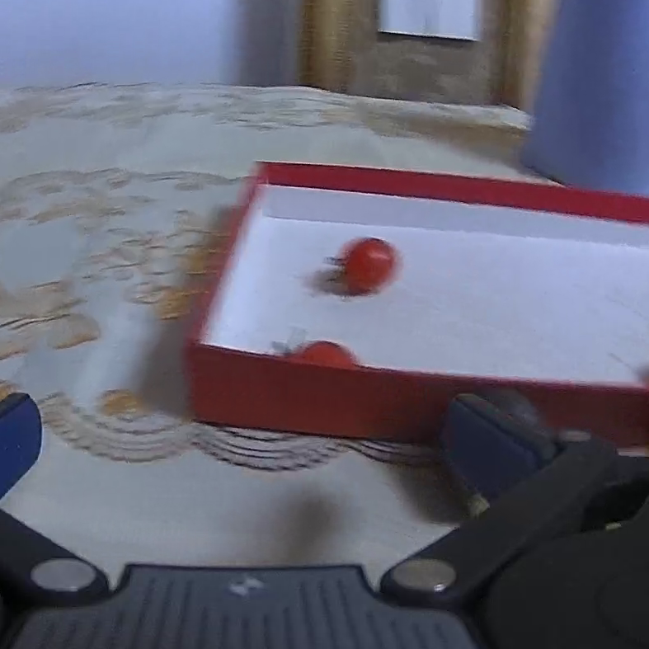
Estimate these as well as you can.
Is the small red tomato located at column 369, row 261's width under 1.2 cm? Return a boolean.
False
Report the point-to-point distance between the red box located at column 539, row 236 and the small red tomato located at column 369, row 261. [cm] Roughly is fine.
14 cm
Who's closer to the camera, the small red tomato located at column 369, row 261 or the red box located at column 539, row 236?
The small red tomato
